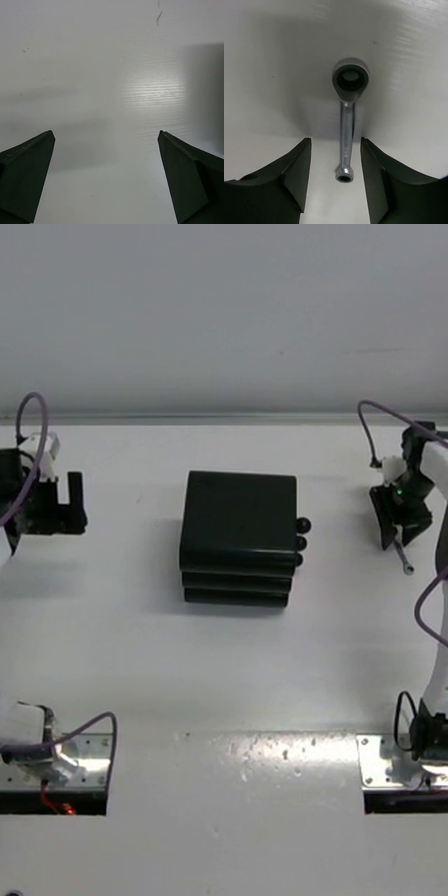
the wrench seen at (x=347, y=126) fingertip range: 0.020 m.
